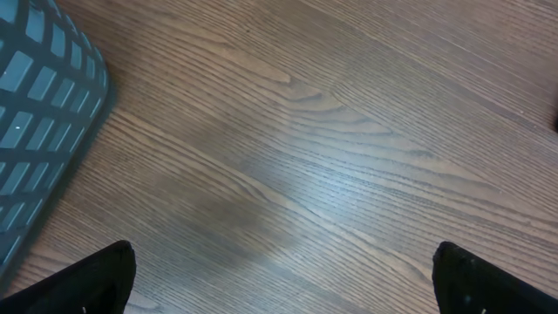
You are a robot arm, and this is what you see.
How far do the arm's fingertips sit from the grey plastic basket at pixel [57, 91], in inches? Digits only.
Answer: 8.2
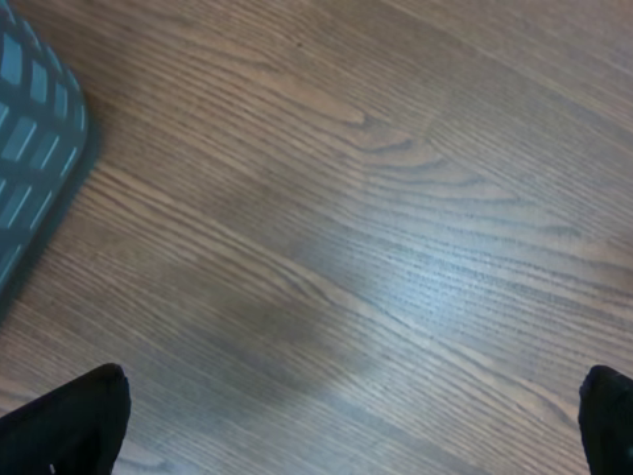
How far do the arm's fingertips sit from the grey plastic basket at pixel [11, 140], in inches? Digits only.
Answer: 8.3
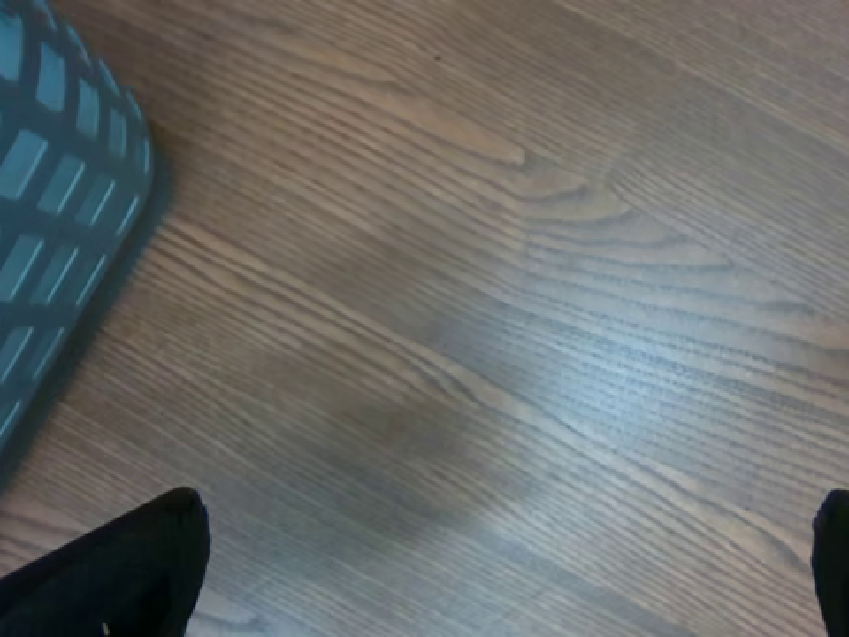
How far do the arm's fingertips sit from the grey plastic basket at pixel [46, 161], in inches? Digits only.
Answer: 8.1
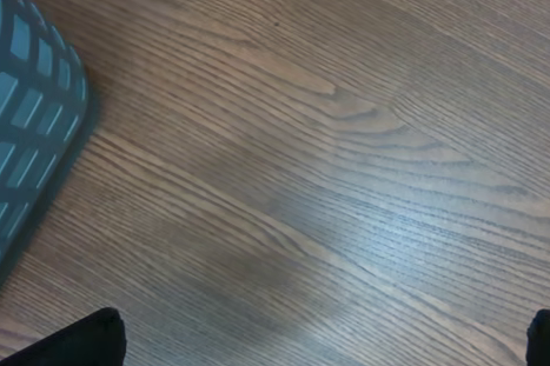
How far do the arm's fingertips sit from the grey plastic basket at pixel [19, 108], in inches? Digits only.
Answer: 8.3
